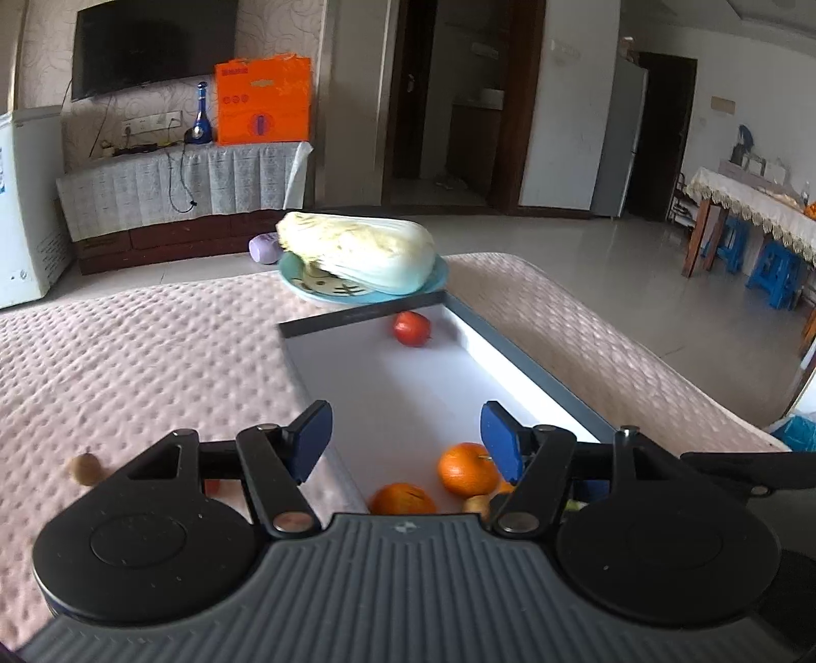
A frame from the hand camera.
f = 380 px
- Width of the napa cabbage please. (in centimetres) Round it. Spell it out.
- eight centimetres
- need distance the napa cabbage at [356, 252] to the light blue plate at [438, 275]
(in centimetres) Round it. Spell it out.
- ten centimetres
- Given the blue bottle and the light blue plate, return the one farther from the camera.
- the blue bottle
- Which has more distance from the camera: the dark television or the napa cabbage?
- the dark television
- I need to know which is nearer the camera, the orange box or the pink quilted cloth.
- the pink quilted cloth
